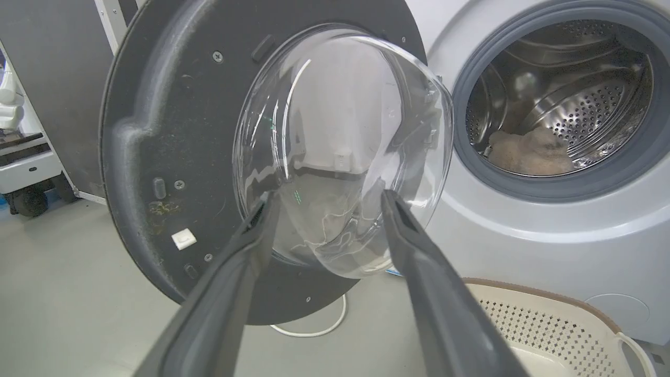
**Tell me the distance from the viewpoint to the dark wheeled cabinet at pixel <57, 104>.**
Approx. 86.0 cm

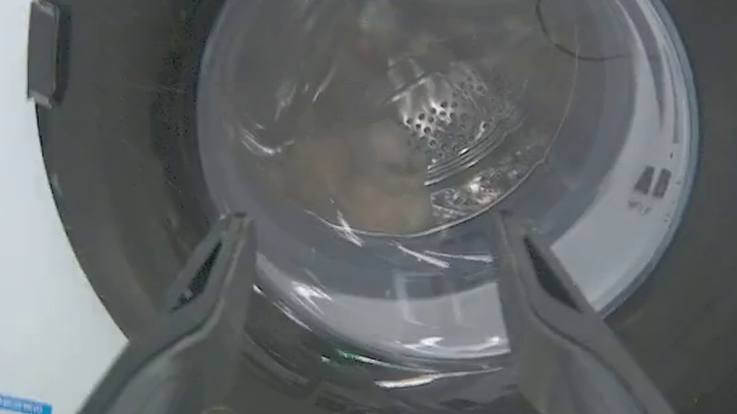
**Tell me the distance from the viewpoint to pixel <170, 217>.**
Approx. 42.1 cm

